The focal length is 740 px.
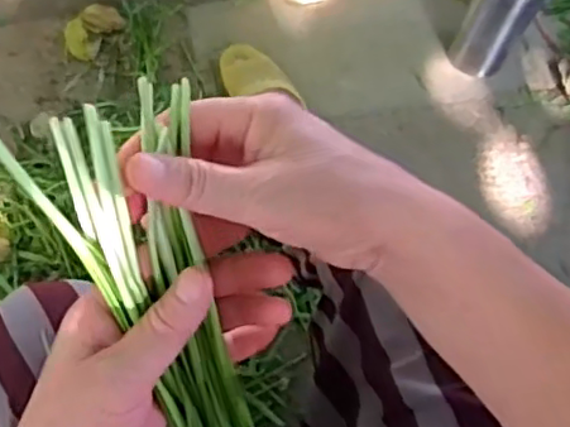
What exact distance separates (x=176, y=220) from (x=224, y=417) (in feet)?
0.38

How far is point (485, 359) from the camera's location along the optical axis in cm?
36.3

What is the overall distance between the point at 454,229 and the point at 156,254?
0.449 feet

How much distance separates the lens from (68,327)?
0.34 meters

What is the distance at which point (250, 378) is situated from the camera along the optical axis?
925 mm

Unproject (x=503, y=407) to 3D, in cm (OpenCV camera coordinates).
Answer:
(9.9, 8.9, 37.4)

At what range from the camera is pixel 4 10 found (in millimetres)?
1066

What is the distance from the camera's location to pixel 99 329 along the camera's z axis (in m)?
0.34

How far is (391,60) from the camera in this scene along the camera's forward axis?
1.14 metres

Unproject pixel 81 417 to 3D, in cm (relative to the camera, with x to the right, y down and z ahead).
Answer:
(-9.0, 8.9, 32.2)

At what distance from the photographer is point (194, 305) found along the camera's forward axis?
1.105 ft

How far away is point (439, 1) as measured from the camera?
122.2 cm

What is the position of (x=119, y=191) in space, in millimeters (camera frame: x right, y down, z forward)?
(-75, -10, 327)

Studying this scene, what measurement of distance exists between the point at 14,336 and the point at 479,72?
86.5 cm

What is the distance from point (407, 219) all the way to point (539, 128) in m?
0.85

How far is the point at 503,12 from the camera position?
1.02m
